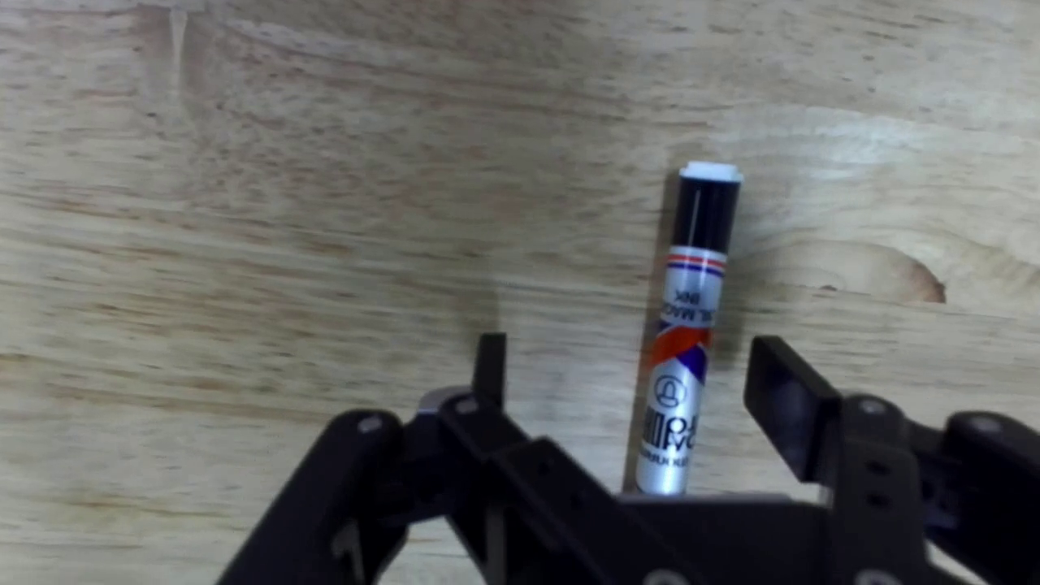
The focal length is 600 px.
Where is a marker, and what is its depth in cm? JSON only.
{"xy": [709, 179], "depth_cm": 15.4}
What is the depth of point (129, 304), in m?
0.167
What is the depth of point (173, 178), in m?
0.160
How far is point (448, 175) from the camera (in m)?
0.164
